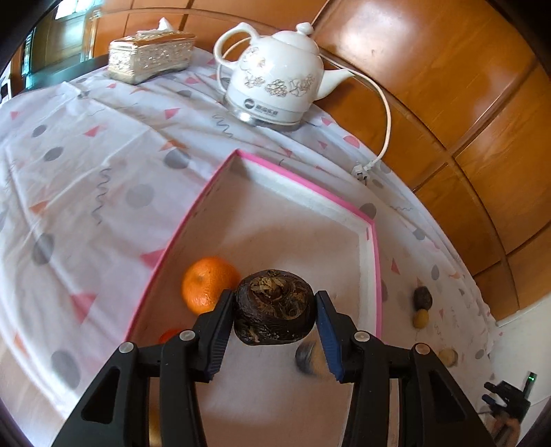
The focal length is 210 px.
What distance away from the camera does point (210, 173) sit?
0.212 m

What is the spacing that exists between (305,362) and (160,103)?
0.376 m

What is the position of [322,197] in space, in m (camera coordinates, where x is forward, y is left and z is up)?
(0.233, -0.056, 0.048)

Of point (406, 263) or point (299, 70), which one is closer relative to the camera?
point (299, 70)

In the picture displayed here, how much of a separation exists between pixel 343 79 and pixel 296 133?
134mm

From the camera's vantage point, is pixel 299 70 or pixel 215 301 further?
pixel 299 70

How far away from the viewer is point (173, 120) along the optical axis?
0.235m

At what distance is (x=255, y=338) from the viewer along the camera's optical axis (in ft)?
0.325

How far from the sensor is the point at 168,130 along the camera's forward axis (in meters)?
0.218

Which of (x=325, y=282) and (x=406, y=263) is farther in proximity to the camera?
(x=406, y=263)

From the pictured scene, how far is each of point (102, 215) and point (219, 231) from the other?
4.43 inches

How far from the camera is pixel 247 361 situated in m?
0.136

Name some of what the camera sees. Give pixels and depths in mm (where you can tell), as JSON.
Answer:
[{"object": "dark brown wrinkled fruit", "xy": [274, 306], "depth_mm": 102}, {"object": "pink-rimmed white tray", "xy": [303, 186], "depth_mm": 227}, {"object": "cord", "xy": [389, 117]}, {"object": "silver tissue box", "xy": [152, 57]}, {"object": "wooden panel wall", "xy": [448, 86]}, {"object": "orange", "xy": [207, 284], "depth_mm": 121}]

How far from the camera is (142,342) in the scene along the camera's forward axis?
110 mm

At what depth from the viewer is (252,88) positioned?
25.6cm

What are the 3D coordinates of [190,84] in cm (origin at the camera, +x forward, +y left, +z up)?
(30.5, 16.1, 30.2)

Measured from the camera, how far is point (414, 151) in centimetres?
34.6

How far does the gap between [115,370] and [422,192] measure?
54.9 cm
